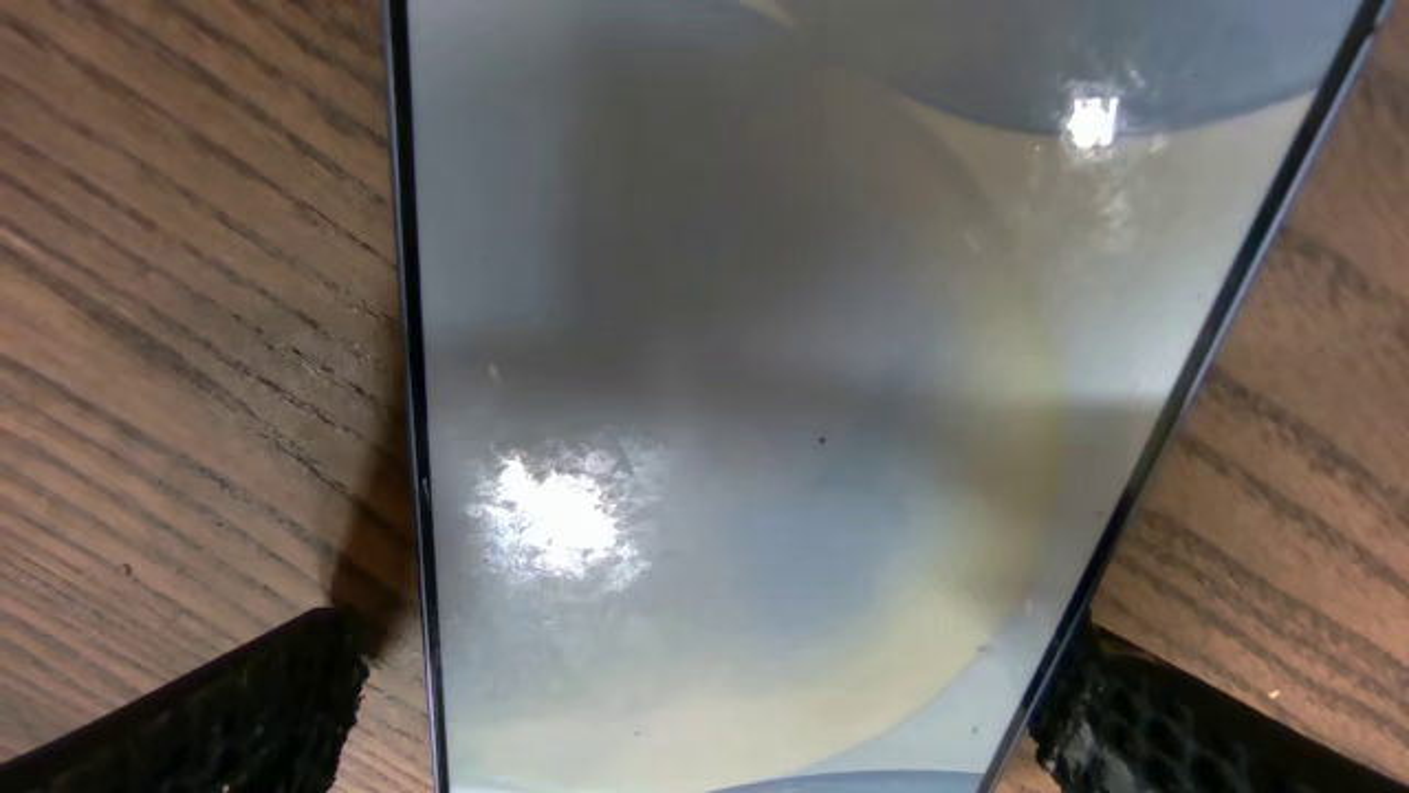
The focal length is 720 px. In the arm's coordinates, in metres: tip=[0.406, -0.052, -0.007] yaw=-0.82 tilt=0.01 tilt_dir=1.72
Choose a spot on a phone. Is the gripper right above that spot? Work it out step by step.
Phone: pixel (833, 243)
Spot straight below the gripper: (699, 651)
Error right in the picture ≈ 0.013 m
Error up in the picture ≈ 0.055 m
Picture right, in the arm's axes = (cos(yaw), sin(yaw)) = (cos(-0.82), sin(-0.82)) = (0.682, -0.731)
Picture up, in the arm's axes = (-sin(yaw), cos(yaw)) = (0.731, 0.682)
Move = error right · picture right + error up · picture up = 0.013 · (0.682, -0.731) + 0.055 · (0.731, 0.682) = (0.049, 0.028) m
New position = tip + move = (0.406, -0.052) + (0.049, 0.028) = (0.455, -0.024) m
Distance to move = √(0.049² + 0.028²) = 0.056 m
Lined up (within 0.02 m)? 0.056 ≥ 0.02, so no
